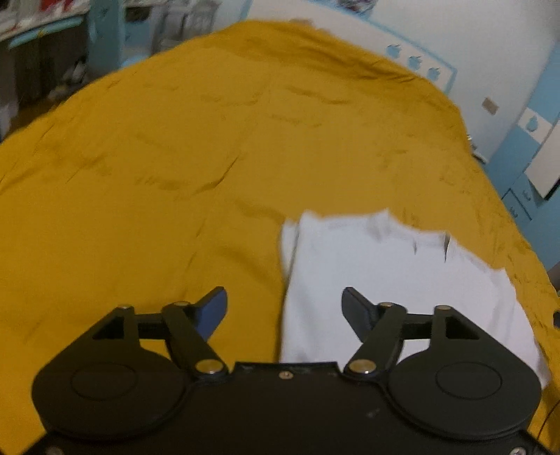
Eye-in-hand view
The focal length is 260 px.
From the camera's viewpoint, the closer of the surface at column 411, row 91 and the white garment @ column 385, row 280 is the white garment @ column 385, row 280.
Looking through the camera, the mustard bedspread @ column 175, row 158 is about 34.0 centimeters away.
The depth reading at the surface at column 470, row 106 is 146.1 centimeters.
